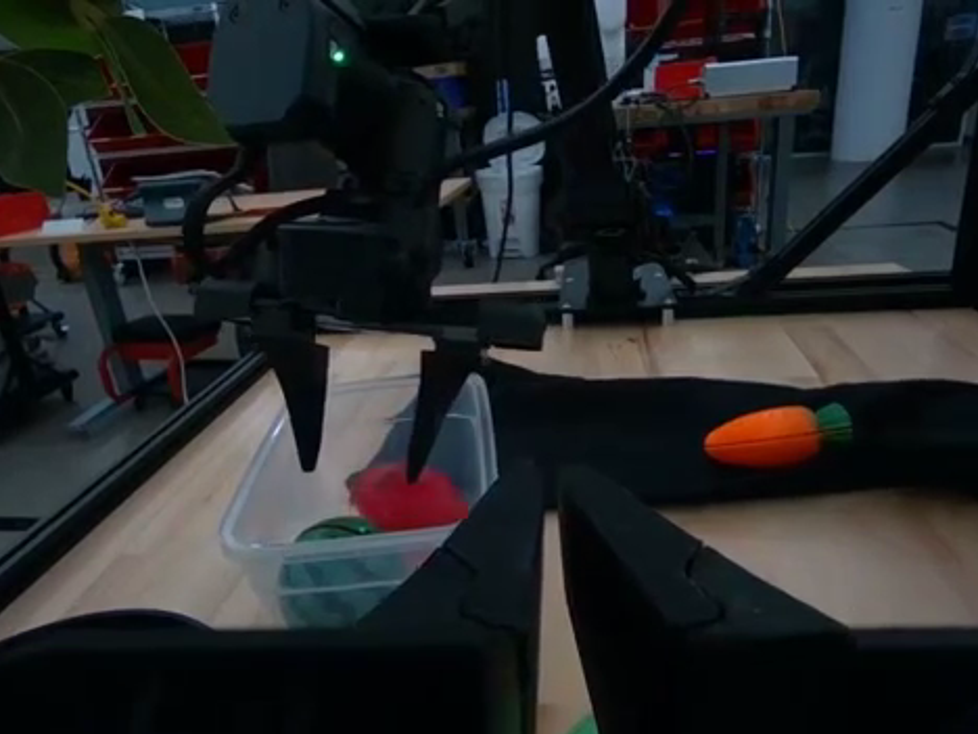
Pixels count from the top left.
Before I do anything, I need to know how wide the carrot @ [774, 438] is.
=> 39 millimetres
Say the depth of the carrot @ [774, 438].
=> 440 millimetres
